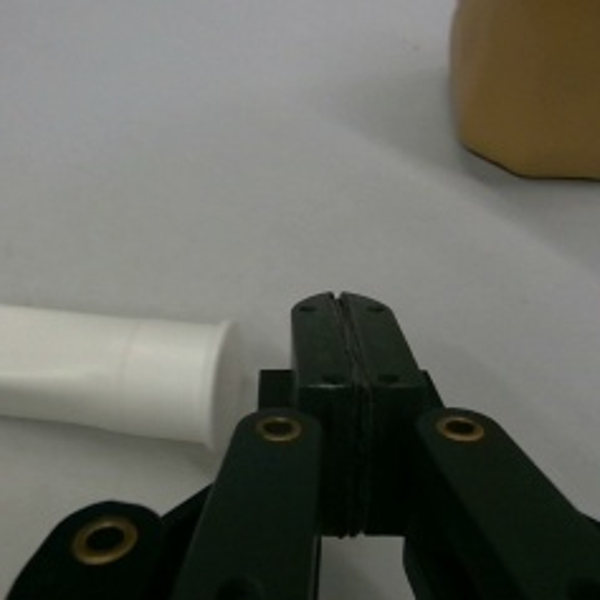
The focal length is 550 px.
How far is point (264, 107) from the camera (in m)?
0.182
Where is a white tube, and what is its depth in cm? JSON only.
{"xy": [18, 363], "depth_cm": 10.9}
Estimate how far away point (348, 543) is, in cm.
9.7
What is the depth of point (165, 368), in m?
0.105
